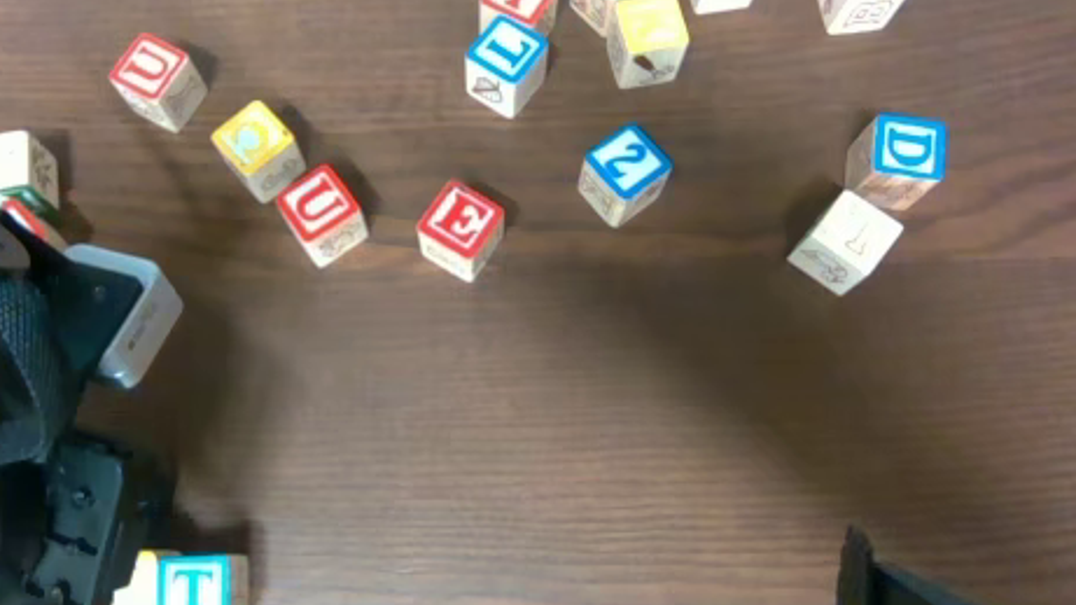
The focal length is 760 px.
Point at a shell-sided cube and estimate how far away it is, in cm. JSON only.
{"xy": [255, 141], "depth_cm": 35.8}
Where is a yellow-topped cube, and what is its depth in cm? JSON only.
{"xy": [645, 43], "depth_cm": 36.2}
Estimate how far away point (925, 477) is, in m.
0.336
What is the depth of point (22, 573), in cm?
24.2
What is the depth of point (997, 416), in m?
0.342
